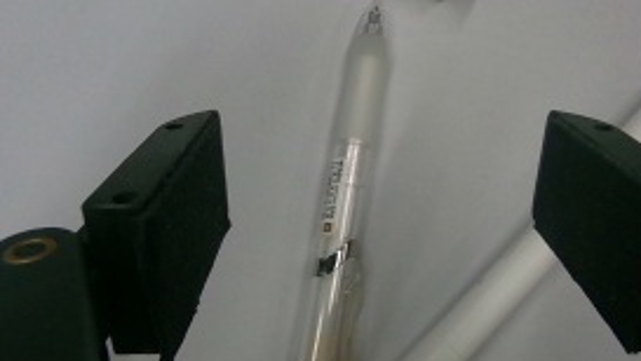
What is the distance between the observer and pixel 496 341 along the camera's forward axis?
6.01 inches

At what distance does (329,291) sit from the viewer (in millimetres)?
157

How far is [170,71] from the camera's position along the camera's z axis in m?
0.178

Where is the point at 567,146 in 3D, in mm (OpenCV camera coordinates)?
(47, -6, 94)

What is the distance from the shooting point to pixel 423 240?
0.529 feet

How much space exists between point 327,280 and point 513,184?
6.9 cm

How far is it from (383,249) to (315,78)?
63mm

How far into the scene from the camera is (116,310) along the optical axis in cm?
7.6

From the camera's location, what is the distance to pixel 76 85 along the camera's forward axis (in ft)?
0.581

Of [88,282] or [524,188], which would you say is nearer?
[88,282]

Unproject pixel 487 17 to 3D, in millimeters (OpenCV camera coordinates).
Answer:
(61, -60, 182)

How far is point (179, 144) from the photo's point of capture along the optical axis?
9.1 centimetres

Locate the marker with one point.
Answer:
(524, 270)

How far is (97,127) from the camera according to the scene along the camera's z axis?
17.3 cm

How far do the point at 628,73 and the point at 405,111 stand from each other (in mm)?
82

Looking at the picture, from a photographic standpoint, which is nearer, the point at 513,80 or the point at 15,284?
the point at 15,284

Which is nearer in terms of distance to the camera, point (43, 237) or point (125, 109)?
point (43, 237)

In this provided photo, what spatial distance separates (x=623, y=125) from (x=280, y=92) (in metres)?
0.116

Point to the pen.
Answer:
[343, 228]
